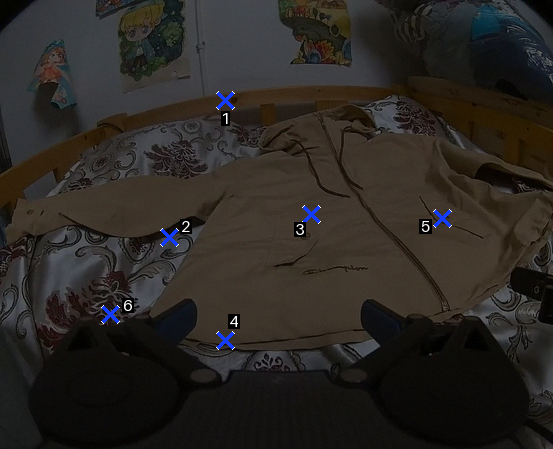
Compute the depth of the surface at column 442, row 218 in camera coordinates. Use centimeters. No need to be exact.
37 cm

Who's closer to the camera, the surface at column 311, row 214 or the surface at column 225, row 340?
the surface at column 225, row 340

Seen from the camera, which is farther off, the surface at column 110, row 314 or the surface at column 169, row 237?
the surface at column 169, row 237

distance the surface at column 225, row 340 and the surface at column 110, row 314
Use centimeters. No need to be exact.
15 cm

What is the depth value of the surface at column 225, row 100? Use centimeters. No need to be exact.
74 cm

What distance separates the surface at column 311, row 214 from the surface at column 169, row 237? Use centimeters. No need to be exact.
24 cm

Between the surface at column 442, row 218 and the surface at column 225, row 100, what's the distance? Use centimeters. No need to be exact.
72 cm

